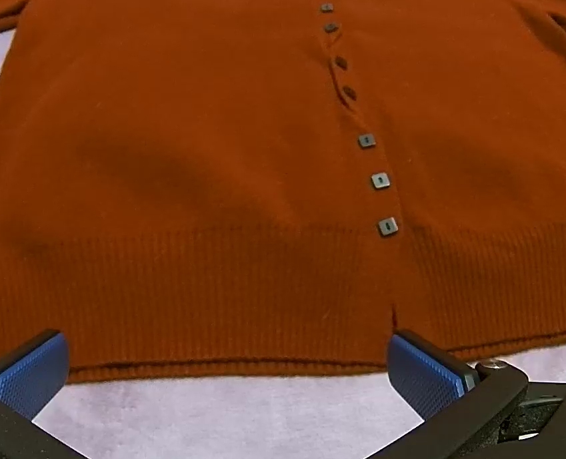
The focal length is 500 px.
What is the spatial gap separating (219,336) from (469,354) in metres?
0.134

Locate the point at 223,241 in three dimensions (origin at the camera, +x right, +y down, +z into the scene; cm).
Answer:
(-3.0, 0.6, 25.0)

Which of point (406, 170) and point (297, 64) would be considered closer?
point (406, 170)

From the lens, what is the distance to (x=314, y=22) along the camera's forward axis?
14.02 inches

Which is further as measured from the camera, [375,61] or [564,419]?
[375,61]

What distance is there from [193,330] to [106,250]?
2.38 inches

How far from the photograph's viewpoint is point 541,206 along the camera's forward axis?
28.5 centimetres

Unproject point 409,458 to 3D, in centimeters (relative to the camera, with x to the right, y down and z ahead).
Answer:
(2.0, 3.5, 6.9)

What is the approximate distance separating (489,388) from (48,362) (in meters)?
0.100

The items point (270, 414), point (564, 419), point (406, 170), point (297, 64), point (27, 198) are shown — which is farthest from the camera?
point (297, 64)

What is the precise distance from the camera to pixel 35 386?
0.102 m

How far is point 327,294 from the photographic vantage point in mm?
249

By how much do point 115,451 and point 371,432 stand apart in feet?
0.399

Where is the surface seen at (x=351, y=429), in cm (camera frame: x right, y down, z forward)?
(3.5, 9.6, 22.6)

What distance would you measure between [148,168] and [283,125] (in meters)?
0.084

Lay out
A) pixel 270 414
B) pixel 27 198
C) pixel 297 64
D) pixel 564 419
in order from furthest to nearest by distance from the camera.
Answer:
pixel 297 64 > pixel 27 198 > pixel 270 414 > pixel 564 419

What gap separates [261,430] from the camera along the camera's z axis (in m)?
0.222

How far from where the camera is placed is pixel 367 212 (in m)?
0.267

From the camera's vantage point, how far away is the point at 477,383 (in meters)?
0.096

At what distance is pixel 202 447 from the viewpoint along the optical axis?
21.5cm

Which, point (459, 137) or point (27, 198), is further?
point (459, 137)

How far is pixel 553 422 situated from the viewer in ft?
0.238
